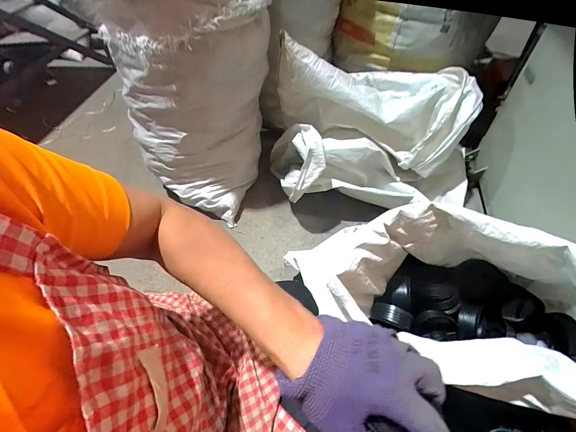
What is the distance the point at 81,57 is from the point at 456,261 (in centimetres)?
195.9

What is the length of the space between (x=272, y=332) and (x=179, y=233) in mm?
129

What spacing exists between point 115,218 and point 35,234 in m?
0.067

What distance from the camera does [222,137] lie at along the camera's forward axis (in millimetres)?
892

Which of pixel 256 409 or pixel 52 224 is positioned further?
pixel 256 409

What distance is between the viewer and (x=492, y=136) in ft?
3.283

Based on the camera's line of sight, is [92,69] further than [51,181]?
Yes

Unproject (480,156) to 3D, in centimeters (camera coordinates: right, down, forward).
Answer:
(69.1, -21.3, 103.6)

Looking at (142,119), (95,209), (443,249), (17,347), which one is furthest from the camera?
(142,119)

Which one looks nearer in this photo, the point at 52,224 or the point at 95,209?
the point at 52,224

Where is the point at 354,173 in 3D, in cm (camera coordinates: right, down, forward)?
(22.3, -14.1, 96.6)

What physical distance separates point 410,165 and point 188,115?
2.261 feet

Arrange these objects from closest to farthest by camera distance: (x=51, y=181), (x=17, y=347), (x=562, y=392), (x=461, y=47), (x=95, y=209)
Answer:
(x=17, y=347) < (x=51, y=181) < (x=95, y=209) < (x=562, y=392) < (x=461, y=47)

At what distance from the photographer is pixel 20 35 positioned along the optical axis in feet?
4.790

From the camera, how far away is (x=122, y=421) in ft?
0.598

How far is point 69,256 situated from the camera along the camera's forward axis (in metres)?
0.205

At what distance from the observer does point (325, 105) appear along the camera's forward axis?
0.931 meters

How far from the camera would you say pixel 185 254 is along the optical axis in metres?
0.269

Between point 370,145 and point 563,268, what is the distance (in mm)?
609

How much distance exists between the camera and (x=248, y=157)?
103.3 cm

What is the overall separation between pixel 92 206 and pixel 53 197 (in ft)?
0.094

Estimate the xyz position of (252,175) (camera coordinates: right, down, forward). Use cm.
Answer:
(-13.3, -15.3, 109.7)

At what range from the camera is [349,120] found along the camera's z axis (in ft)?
3.053
